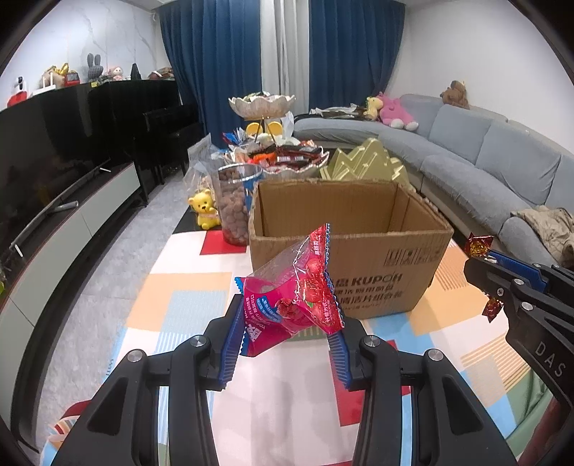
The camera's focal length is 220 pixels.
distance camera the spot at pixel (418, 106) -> ~1.743 m
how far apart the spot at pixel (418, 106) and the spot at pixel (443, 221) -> ~2.471 m
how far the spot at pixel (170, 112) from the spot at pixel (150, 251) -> ~1.311 m
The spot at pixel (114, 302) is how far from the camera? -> ~0.785 m
